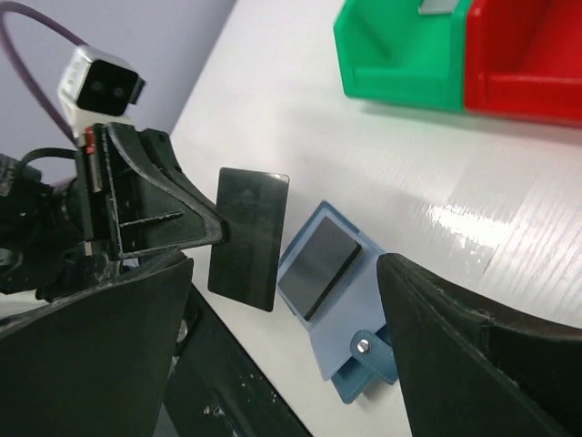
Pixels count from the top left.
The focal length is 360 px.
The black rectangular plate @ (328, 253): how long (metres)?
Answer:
0.08 m.
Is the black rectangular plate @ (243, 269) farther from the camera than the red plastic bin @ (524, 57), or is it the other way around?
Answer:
The red plastic bin.
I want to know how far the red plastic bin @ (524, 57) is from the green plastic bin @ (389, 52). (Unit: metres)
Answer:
0.12 m.
